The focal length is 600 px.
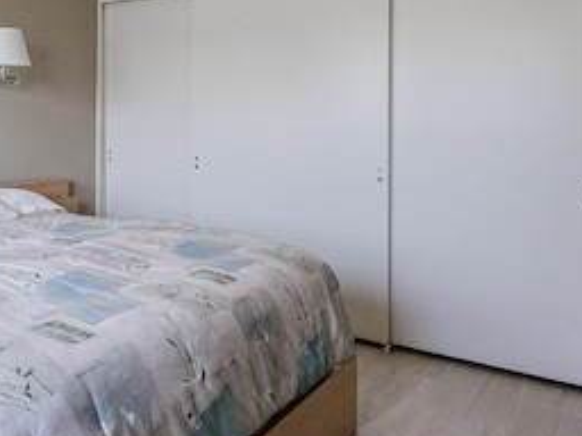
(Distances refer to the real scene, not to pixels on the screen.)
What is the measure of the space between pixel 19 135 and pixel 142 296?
2.33 meters

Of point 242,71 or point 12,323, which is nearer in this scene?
point 12,323

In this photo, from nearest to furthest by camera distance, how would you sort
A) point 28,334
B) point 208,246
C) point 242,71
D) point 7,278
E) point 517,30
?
1. point 28,334
2. point 7,278
3. point 208,246
4. point 517,30
5. point 242,71

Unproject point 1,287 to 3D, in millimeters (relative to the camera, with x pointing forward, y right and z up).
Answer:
(1765, -890, -216)

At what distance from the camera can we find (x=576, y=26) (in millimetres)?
2978

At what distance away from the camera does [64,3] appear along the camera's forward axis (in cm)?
378

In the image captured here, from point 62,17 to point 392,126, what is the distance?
2271 mm

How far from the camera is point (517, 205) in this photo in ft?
10.6

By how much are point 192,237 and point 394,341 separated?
5.01 feet

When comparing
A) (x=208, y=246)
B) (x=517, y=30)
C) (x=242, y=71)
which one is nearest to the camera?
(x=208, y=246)

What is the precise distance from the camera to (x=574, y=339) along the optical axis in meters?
3.23

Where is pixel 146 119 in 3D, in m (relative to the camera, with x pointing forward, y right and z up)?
(4.09, -1.03, 0.69)

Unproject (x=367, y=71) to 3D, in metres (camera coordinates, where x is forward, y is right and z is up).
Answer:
(3.38, 0.39, 0.81)

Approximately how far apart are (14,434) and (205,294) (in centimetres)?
78

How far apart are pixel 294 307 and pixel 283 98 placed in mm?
1776

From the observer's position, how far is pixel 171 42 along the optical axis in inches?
154

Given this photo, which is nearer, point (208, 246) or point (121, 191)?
point (208, 246)

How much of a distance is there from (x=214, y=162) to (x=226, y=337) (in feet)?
7.35

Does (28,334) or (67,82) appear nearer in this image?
(28,334)

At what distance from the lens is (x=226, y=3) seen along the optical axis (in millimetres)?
3647

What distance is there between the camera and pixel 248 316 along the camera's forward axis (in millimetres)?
1883

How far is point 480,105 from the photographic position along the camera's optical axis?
322 cm

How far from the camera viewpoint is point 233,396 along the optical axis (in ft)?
5.73
